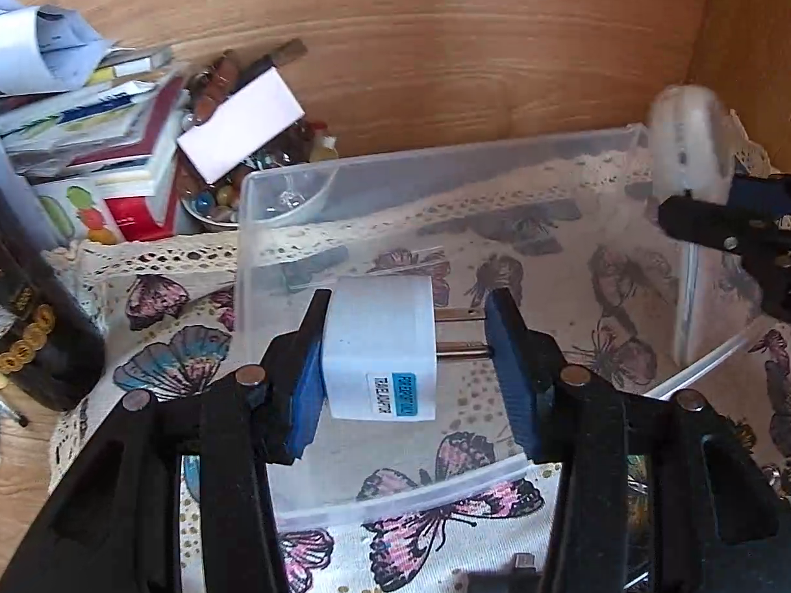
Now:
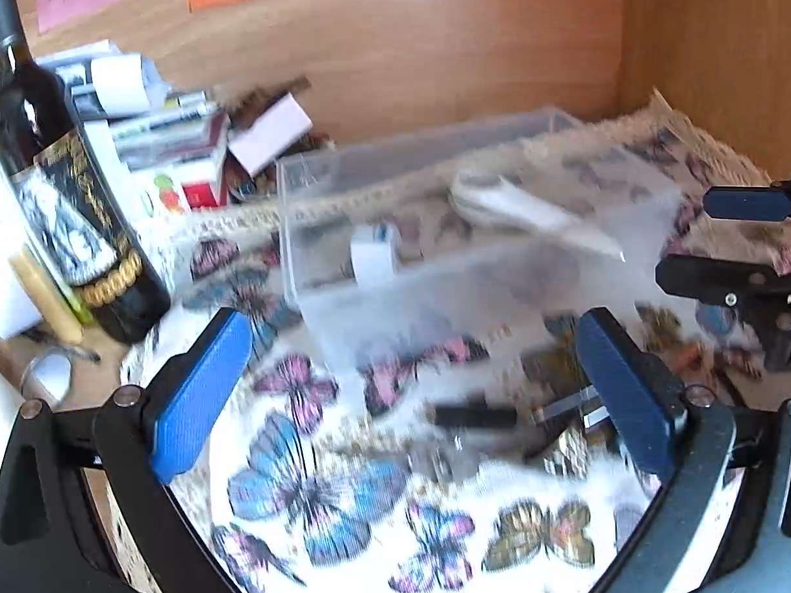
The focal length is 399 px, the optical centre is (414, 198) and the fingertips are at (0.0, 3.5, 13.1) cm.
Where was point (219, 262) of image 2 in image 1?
[163, 311]
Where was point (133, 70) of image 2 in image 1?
[27, 37]
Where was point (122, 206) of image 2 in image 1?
[25, 233]
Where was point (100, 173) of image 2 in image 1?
out of view
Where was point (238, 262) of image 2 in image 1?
[188, 316]
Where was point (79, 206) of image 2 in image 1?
out of view
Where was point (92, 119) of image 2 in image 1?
out of view
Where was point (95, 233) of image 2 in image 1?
out of view
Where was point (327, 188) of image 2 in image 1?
[315, 213]
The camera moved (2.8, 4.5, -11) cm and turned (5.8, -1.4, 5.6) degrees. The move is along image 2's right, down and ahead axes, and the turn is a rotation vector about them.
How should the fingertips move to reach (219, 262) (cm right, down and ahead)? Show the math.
In image 1: (163, 311)
Lens distortion: too large to triangulate
Depth by eye ~ 29.2 cm
Right of the camera ~ -15.8 cm
Down from the camera ~ 5.2 cm
Offset = (right, down, depth) - fingertips = (-15.8, 5.2, 29.2) - (0.0, 3.5, 13.1) = (-15.8, 1.7, 16.1) cm
Between the fingers? no
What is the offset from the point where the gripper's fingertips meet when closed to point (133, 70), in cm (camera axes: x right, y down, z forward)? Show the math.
In image 1: (27, 37)
Lens distortion: too large to triangulate
Depth by eye ~ 21.5 cm
Right of the camera ~ -19.4 cm
Down from the camera ~ -8.9 cm
Offset = (right, down, depth) - fingertips = (-19.4, -8.9, 21.5) - (0.0, 3.5, 13.1) = (-19.4, -12.4, 8.4) cm
Between the fingers? no
